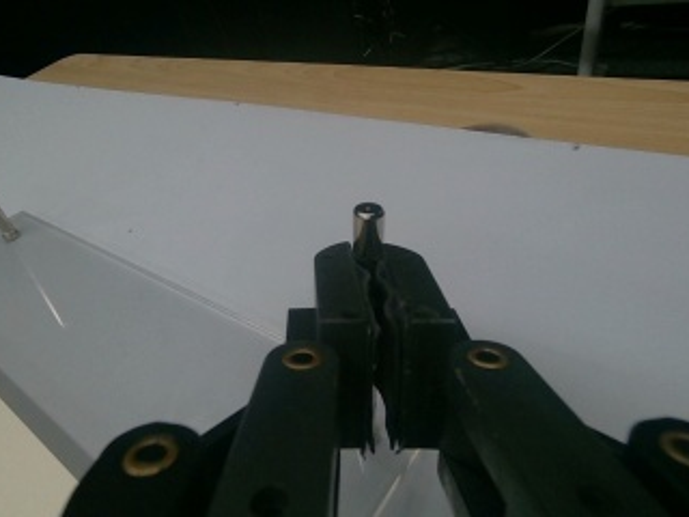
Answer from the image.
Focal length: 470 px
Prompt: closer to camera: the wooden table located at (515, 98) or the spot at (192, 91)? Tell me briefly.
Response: Looks like the wooden table located at (515, 98).

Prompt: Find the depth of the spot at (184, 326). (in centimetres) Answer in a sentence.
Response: The spot at (184, 326) sits about 17.2 cm away.

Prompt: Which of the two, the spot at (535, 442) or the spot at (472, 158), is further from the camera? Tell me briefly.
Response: Farther: the spot at (472, 158)

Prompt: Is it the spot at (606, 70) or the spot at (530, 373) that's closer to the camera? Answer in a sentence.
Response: That's the spot at (530, 373).

